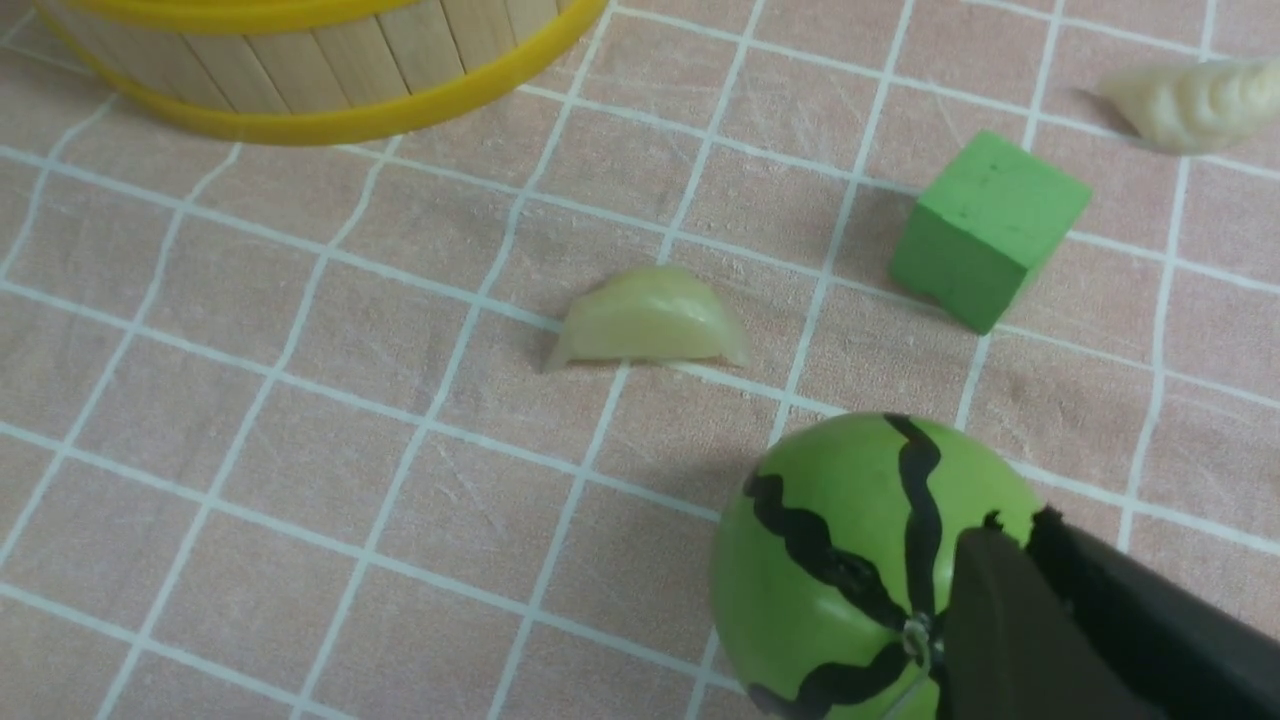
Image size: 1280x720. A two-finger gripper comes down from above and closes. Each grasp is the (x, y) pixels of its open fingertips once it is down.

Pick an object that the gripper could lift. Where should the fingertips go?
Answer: [[648, 397], [650, 251]]

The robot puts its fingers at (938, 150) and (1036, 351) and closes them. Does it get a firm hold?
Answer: Yes

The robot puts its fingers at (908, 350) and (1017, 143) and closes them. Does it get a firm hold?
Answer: Yes

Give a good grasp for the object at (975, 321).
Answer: [[890, 195], [1062, 303]]

